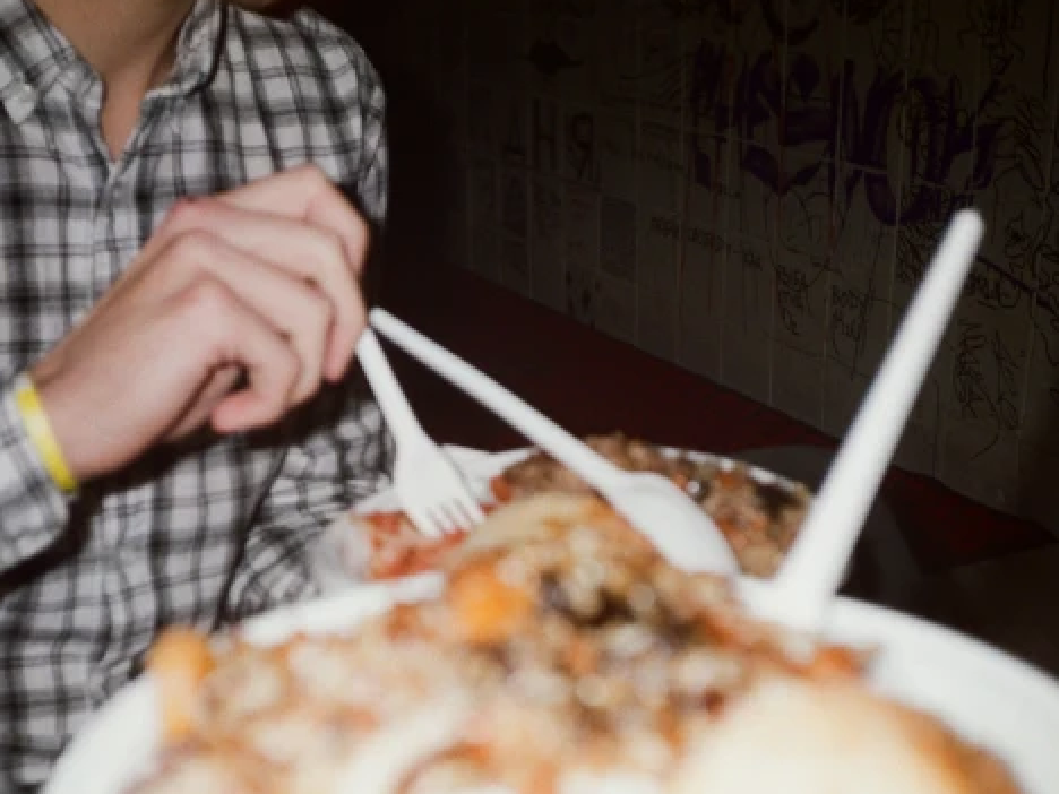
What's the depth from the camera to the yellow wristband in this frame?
That's 608 millimeters.
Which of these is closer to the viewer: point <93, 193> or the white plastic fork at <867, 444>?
The white plastic fork at <867, 444> is in front.
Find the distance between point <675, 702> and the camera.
The camera is 424 millimeters from point <675, 702>.
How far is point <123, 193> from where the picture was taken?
792 millimeters, roughly.
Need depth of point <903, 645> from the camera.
Roughly 474 millimeters from the viewpoint.
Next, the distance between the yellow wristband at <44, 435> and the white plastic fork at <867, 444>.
My estimate is 285 millimeters.
